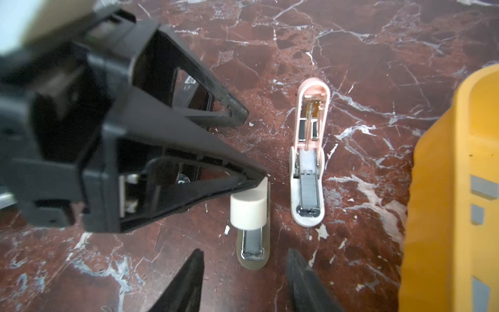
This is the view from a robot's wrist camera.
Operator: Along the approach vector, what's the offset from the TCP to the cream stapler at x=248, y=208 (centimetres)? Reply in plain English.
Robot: The remaining forward travel before the fingers are even with the cream stapler at x=248, y=208 is 1.3 cm.
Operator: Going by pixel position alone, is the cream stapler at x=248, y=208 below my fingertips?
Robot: No.
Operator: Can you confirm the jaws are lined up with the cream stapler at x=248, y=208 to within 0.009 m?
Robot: no
